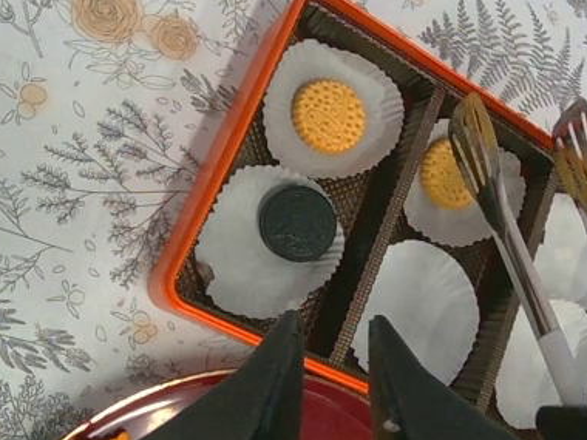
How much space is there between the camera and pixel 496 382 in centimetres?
44.4

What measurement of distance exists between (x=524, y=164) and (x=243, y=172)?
0.19 metres

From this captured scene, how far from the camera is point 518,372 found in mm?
455

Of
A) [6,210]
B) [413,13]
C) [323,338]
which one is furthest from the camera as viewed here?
[413,13]

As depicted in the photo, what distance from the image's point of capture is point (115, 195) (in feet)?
1.26

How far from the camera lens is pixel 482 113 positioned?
0.41m

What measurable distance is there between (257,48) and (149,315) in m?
0.18

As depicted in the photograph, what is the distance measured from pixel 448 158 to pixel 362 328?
0.13 meters

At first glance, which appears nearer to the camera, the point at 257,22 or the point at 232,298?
the point at 232,298

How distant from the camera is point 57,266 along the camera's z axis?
14.59 inches

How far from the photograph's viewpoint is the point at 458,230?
17.42 inches

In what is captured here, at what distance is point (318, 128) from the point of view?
41.6 cm

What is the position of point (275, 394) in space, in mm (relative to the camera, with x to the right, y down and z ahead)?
(-2, 26, 97)

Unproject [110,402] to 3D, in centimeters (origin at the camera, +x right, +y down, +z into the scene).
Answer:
(-10.0, 10.1, 37.2)

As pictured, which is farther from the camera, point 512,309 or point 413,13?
point 413,13

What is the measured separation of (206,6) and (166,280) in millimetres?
178

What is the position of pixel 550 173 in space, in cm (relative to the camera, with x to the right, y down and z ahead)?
(17.7, -3.2, 44.4)

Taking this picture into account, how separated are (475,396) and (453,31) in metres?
0.26

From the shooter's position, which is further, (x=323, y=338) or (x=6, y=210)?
(x=323, y=338)

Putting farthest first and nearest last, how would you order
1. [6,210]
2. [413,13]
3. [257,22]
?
[413,13] → [257,22] → [6,210]

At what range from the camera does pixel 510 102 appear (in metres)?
0.50

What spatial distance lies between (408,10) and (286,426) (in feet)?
1.35

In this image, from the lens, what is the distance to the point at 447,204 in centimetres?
44.5
